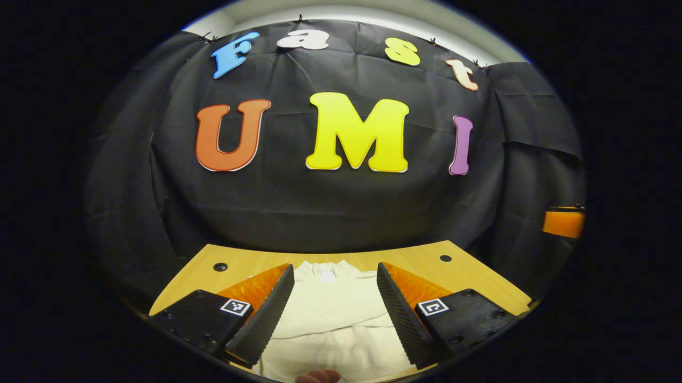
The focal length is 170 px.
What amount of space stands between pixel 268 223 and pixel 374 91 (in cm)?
62.9

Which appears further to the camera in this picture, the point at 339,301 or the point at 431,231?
the point at 431,231

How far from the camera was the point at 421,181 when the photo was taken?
0.567 m

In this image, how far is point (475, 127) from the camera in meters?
0.531

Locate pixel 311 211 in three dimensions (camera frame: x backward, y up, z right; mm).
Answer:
(-543, -57, -91)

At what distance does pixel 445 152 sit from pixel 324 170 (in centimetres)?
46.2

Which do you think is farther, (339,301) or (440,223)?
(440,223)

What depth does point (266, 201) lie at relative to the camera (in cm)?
52.0

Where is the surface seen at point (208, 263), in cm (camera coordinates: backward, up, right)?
(-40.5, -25.8, -44.5)

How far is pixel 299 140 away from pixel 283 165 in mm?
101

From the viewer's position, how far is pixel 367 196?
0.554m

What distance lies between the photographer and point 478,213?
649mm

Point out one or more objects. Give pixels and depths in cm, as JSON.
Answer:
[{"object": "cream garment", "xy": [332, 314], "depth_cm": 28.3}, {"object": "wooden worktop", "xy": [469, 281], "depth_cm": 35.6}]

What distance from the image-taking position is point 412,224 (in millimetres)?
618

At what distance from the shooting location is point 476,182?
2.002ft

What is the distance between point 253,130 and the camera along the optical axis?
466 mm

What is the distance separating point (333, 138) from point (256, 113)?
282 mm

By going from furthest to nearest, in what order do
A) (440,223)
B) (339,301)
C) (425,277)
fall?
(440,223)
(425,277)
(339,301)
